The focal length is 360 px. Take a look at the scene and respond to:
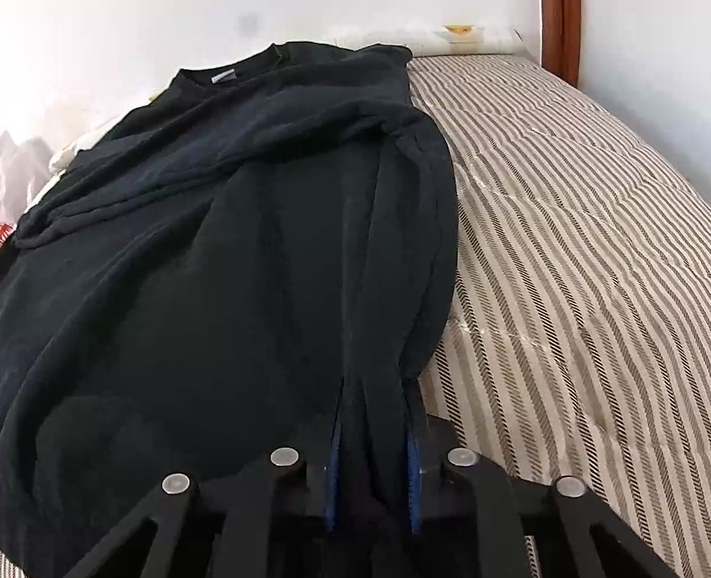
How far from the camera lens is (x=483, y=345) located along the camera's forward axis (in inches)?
5.55

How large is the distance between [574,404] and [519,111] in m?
0.289

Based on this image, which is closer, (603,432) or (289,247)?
(603,432)

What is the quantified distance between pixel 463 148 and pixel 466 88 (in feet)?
0.507

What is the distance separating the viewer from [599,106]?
293mm

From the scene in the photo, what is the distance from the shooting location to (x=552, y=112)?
0.928 ft

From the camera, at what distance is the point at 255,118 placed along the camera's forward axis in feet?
0.822

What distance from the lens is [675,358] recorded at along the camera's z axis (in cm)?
11.2

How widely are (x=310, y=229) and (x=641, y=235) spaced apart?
7.70 inches

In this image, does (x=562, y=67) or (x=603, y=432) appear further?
(x=562, y=67)

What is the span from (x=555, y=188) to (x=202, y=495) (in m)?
0.242

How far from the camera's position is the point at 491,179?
21.7 centimetres

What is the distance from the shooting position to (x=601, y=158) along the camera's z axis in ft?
0.722

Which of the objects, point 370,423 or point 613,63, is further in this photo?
point 613,63

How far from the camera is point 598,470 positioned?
9.6 centimetres

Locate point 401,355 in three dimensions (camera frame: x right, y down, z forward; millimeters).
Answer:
(15, 22, 117)

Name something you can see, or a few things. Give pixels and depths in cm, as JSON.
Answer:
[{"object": "black sweatshirt", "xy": [194, 264], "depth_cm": 16.1}, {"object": "striped bed", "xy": [599, 251], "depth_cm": 16.3}, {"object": "pillow", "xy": [472, 36], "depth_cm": 42.3}]

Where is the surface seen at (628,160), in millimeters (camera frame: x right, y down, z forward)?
(224, -109, 218)
